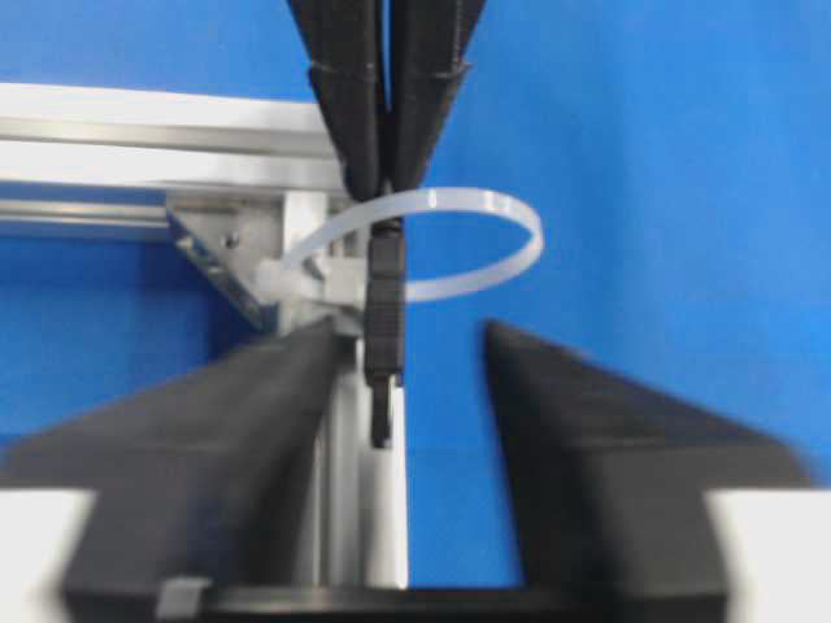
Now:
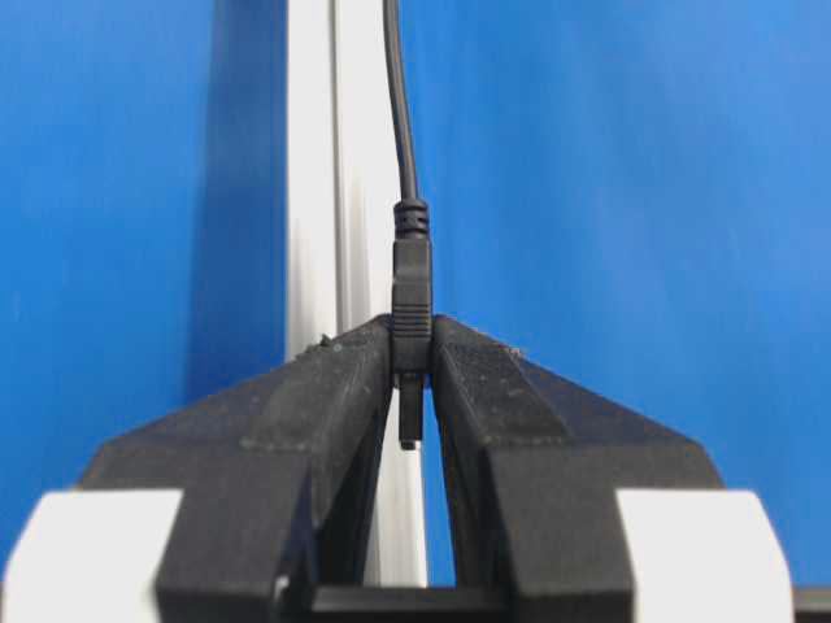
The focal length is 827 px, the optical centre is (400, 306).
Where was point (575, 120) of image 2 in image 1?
out of view
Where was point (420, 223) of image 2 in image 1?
moved
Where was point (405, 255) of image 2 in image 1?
moved
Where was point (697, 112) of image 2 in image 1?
out of view
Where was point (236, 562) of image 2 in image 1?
on the gripper
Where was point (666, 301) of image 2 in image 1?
out of view
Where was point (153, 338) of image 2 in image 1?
out of view
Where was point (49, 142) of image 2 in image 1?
out of view
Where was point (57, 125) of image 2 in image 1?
out of view
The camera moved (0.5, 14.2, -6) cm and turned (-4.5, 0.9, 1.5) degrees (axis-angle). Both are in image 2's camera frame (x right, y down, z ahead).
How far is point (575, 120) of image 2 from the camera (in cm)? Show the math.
Match in image 1: out of view, so can't triangulate
Depth ≈ 25.7 cm
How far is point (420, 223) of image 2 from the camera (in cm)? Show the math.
Match in image 1: it moved, so can't triangulate
Depth ≈ 16.1 cm
